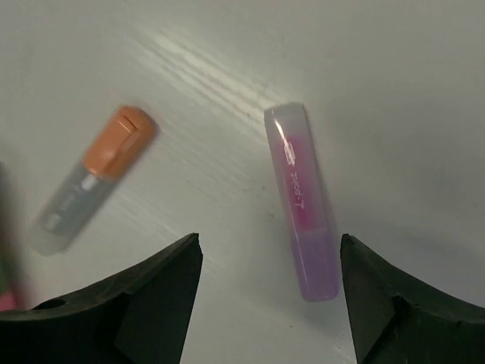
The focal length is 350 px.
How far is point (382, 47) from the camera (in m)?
0.20
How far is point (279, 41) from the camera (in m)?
0.20
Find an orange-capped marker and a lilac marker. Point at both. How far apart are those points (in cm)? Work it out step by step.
Orange-capped marker: pixel (89, 178), depth ≈ 22.4 cm
Lilac marker: pixel (302, 205), depth ≈ 20.6 cm
Difference in the image plane ≈ 13.8 cm
Depth difference = 22.4 − 20.6 = 1.8 cm
Total distance = √(difference in the image plane² + depth difference²) = √(13.8² + 1.8²) = 13.9 cm
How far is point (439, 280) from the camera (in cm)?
21.8
